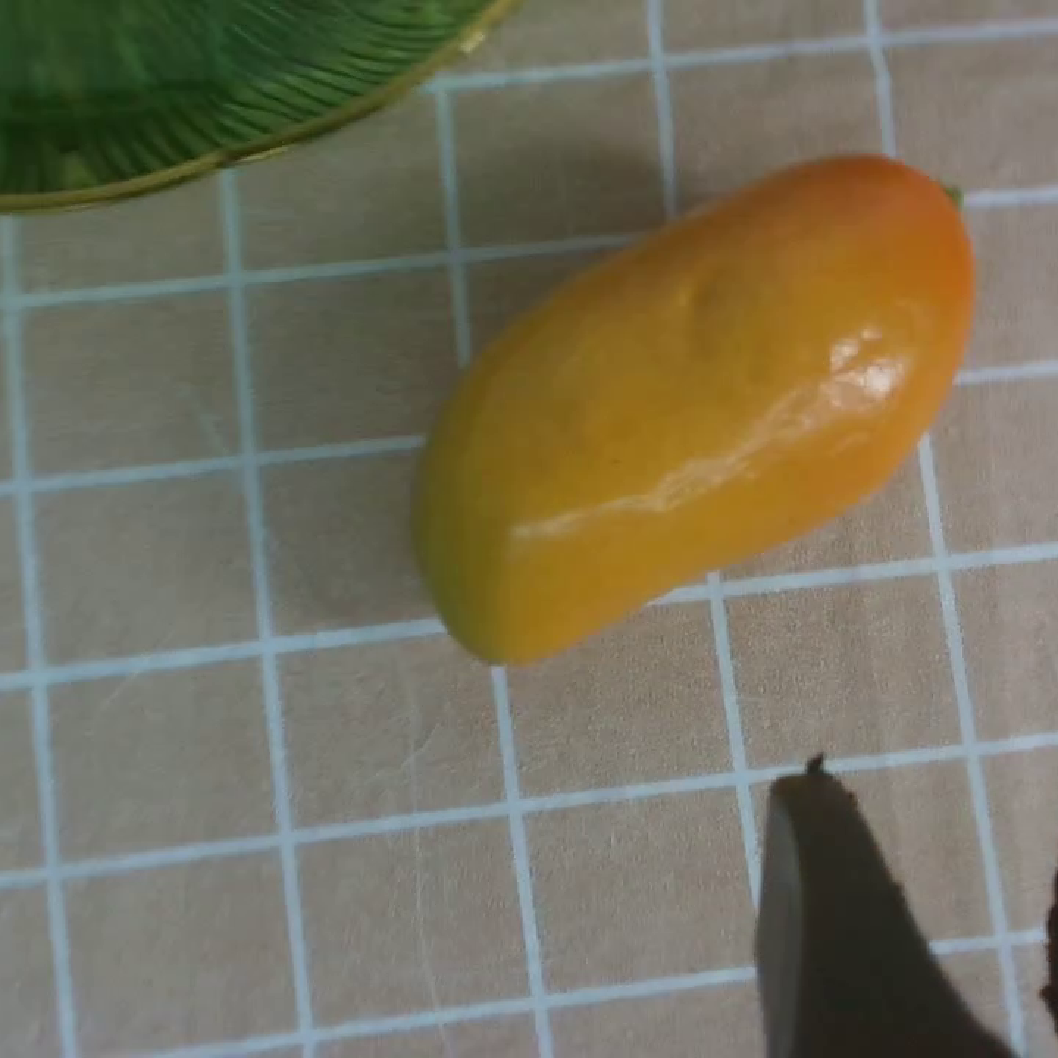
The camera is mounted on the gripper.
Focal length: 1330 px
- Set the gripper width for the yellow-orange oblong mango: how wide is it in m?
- about 0.061m
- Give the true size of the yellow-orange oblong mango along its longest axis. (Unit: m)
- about 0.114m
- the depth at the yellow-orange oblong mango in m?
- about 0.234m
